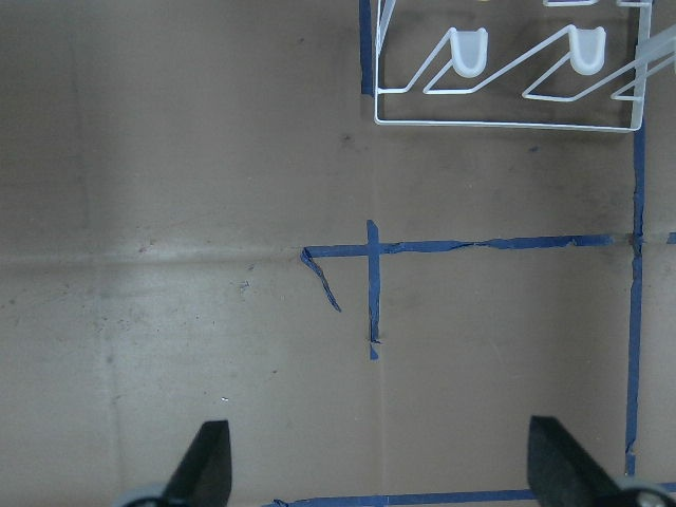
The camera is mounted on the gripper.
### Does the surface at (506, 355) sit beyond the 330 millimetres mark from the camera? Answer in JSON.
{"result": true}

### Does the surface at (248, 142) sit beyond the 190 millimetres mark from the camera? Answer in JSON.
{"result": true}

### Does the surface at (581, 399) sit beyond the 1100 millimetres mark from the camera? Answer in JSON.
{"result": false}

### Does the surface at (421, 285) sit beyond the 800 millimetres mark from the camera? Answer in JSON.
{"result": false}

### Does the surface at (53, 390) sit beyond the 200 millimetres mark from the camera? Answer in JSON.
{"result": true}

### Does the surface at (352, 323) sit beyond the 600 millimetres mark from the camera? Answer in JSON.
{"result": false}

